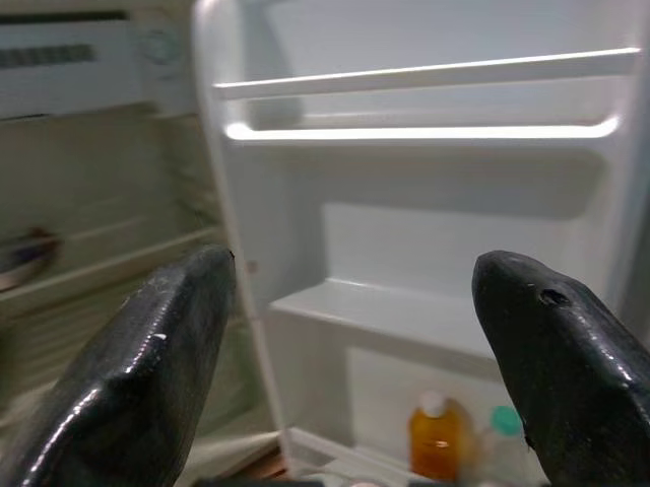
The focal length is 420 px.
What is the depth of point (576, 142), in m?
0.28
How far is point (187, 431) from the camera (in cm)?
7.1
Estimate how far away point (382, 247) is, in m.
0.47
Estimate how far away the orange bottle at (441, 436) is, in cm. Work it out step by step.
Physical span ≈ 6.4 cm
Opposite edges: (410, 436), (462, 436)
Span in pixels = 462 − 410 = 52 px
Distance from the camera = focal length × physical span ÷ span in pixels = 420 × 6.4 ÷ 52 = 51.7 cm
